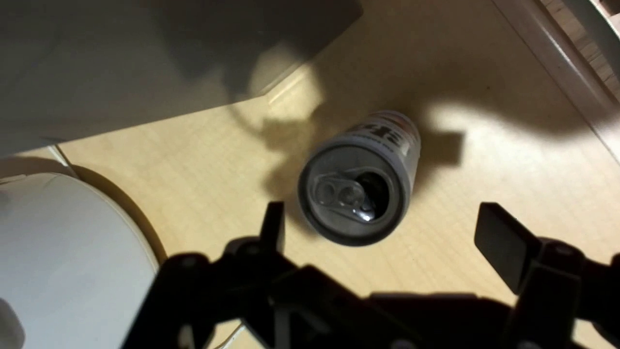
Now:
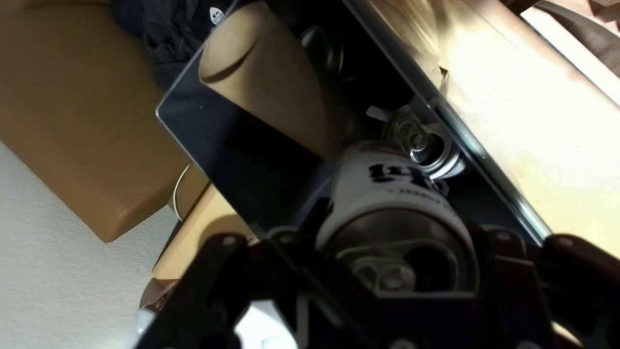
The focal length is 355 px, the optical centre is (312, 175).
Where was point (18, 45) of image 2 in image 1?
out of view
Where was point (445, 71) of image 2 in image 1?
out of view
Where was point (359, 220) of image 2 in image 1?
moved
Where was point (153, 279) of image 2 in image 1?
out of view
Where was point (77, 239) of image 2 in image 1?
out of view
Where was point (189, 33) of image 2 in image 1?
out of view
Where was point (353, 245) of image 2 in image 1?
moved
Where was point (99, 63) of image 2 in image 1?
out of view
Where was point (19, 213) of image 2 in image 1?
out of view
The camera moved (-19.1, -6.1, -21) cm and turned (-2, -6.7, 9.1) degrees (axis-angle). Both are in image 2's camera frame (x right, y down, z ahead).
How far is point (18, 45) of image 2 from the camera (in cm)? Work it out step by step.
In image 1: out of view, so can't triangulate
Depth ≈ 80.5 cm
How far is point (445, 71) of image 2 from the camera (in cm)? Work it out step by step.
In image 1: out of view, so can't triangulate
Depth ≈ 49.1 cm
